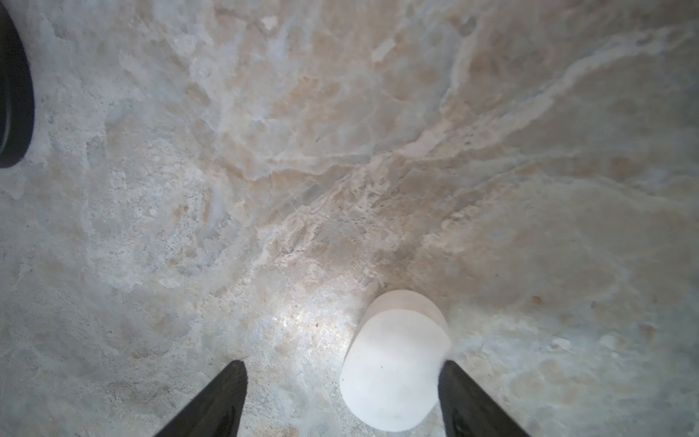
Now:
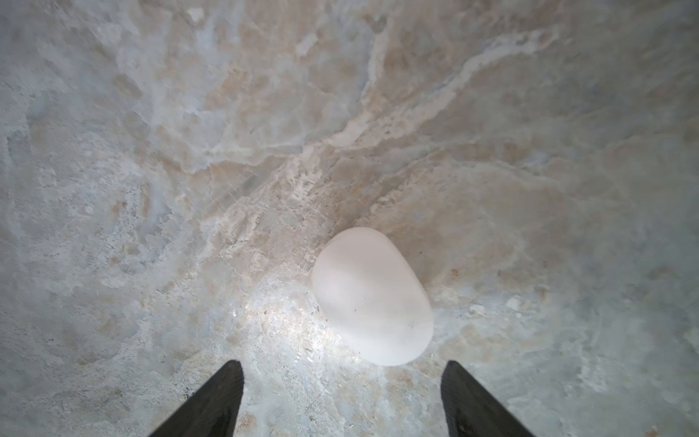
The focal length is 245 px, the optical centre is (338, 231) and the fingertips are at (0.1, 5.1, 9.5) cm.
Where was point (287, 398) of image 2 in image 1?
[332, 415]
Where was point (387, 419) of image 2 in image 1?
out of view
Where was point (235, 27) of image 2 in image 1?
[308, 35]
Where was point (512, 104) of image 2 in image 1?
[626, 113]
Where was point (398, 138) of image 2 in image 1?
[480, 149]
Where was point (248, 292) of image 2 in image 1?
[301, 303]
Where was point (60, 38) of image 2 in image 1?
[140, 49]
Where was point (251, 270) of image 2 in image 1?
[305, 281]
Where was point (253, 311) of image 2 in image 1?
[304, 323]
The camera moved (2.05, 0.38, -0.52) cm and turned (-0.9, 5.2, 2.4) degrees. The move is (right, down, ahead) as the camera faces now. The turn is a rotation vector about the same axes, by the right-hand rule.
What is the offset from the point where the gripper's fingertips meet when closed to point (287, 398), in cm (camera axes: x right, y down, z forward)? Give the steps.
Match in image 1: (332, 415)
Lens distortion: small
With the camera's turn undone = (332, 415) rotated by (0.9, -5.2, -2.4) degrees = (317, 410)
Parallax in x = 317 - 287 = 30 px
Pixels from centre = 317 - 338 = -21 px
Depth = (focal length * move right - pixels from centre * move ahead) / parallax = (245 * 2.05 - (-21) * (-0.52)) / 30 = (502.25 - 10.92) / 30 = 491.33 / 30 = 16.4 cm
Right of the camera ≈ -3.4 cm
Down from the camera ≈ 10.4 cm
From the fingertips = (right, down, depth) - fingertips = (-3.4, 10.4, 16.4) - (0.1, 5.1, 9.5) = (-3.5, 5.3, 6.9) cm
Would closing now pinch that exact spot? no
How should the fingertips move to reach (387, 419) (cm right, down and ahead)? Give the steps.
Match in image 1: out of view, so can't triangulate
Estimated depth ≈ 14.5 cm
Right of the camera ≈ 2.9 cm
Down from the camera ≈ 10.4 cm
From the fingertips = (right, down, depth) - fingertips = (2.9, 10.4, 14.5) - (0.1, 5.1, 9.5) = (2.8, 5.3, 5.0) cm
Would closing now pinch that exact spot? no
